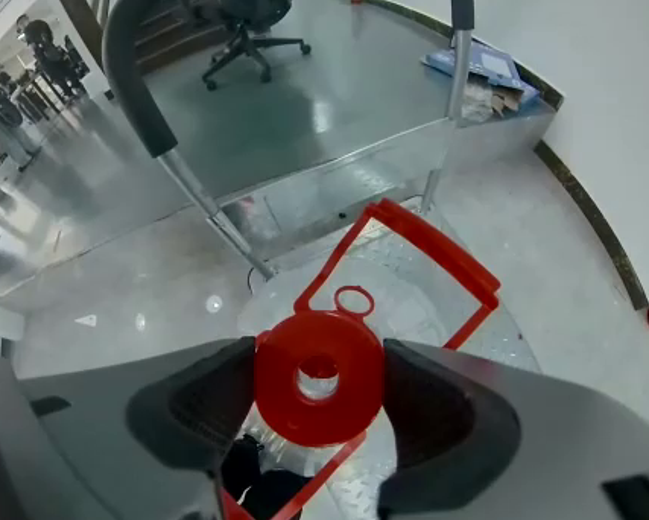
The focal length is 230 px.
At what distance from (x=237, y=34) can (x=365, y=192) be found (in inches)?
50.03

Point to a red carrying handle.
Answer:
[435,247]

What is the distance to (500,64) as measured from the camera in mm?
698

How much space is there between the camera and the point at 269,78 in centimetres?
94.6

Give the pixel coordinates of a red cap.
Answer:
(318, 379)

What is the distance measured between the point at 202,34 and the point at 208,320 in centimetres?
225.4

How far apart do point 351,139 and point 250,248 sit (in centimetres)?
54.2

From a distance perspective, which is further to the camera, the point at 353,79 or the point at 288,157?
the point at 353,79

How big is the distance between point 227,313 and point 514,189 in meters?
1.378

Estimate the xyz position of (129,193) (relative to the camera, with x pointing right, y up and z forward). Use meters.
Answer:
(-0.799, 0.246, 0.753)

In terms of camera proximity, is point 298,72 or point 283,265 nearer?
point 283,265

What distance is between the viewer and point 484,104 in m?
0.668

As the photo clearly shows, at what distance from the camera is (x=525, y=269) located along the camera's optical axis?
75.6 centimetres

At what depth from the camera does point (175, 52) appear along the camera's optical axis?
1.317 metres

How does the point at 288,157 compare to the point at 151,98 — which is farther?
the point at 288,157

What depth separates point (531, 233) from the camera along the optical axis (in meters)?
0.804

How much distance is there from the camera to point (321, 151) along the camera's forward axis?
717mm

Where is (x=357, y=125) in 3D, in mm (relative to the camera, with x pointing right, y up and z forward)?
(124, 491, 753)

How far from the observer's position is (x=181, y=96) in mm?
1023
